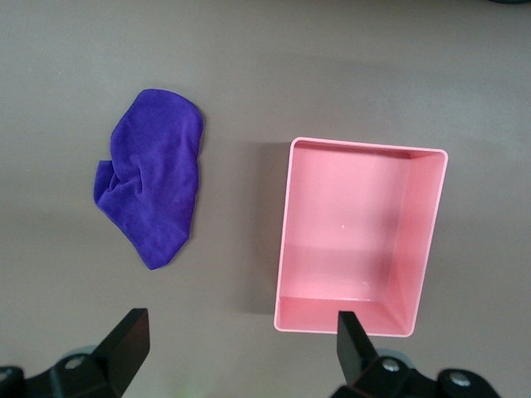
The cloth at pixel (x=146, y=188) would fall on which page of a book spread, left or right, if the image is printed as-is?
A: right B: left
B
If the camera panned left, would the pink bin at pixel (x=362, y=201)'s distance from the centre of the view grow?
A: no B: yes
B
